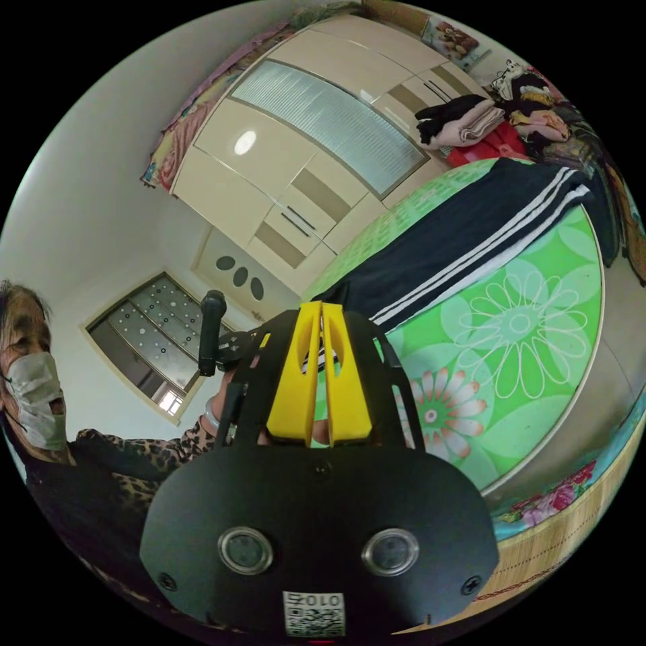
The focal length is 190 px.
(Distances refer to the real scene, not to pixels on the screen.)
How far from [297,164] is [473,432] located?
142.2cm

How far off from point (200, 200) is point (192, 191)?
0.403 ft

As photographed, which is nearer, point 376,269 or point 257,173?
point 376,269

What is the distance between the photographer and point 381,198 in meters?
0.984

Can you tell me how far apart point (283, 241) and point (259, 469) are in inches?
55.70

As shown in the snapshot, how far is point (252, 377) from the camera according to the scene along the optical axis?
77 mm

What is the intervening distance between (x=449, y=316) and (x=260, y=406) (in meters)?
0.180

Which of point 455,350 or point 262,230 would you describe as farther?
point 262,230

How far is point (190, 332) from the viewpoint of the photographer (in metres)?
1.974

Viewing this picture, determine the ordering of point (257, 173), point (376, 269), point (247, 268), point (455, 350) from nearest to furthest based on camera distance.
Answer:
point (455, 350), point (376, 269), point (257, 173), point (247, 268)

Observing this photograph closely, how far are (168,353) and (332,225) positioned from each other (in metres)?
2.131

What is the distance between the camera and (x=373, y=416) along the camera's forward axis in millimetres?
65

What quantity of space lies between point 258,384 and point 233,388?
0.011m

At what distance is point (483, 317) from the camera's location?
0.126 meters

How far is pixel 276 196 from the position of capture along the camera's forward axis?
1.063 m

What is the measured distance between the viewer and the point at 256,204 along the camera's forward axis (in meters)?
1.102

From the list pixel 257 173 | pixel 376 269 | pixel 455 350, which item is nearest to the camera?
pixel 455 350

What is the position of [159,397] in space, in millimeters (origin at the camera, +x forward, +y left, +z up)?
(1456, 1721, -696)

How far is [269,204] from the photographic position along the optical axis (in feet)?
3.606

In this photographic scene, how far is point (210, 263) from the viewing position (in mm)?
2038

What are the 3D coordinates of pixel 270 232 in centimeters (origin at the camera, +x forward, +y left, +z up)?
(122.2, 37.6, 70.9)

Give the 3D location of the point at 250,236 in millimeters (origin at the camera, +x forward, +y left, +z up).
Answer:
(1255, 545, 709)

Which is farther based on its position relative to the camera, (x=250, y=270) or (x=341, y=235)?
(x=250, y=270)
